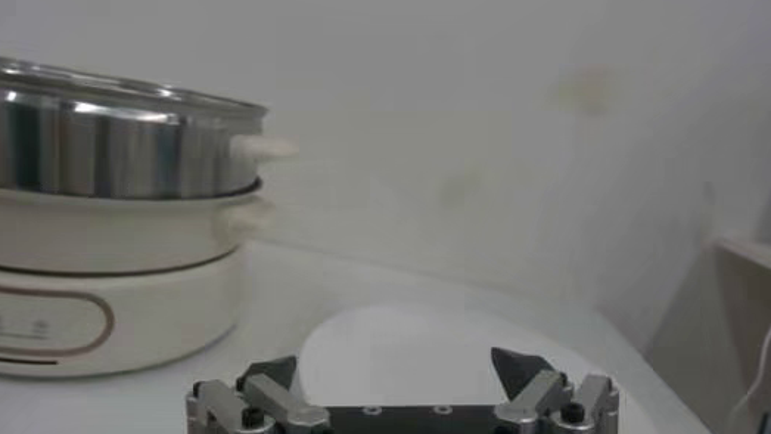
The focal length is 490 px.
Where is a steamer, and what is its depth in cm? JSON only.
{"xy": [61, 132], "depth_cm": 31.1}
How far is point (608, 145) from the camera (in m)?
0.724
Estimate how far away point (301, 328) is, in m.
0.530
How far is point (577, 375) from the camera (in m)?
0.496
